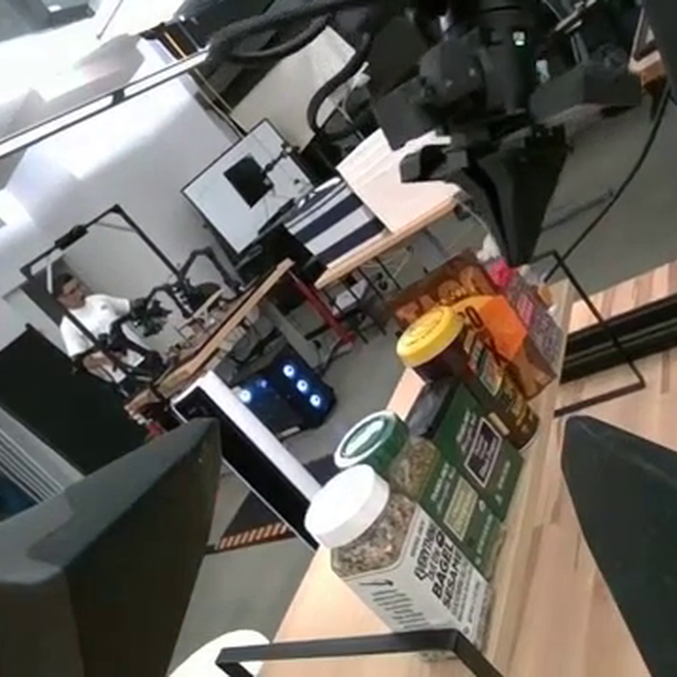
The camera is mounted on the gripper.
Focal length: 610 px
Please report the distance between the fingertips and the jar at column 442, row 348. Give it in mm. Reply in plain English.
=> Looks like 292 millimeters.
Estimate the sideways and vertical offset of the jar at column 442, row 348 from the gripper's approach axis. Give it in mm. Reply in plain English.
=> Go 52 millimeters right and 83 millimeters down.
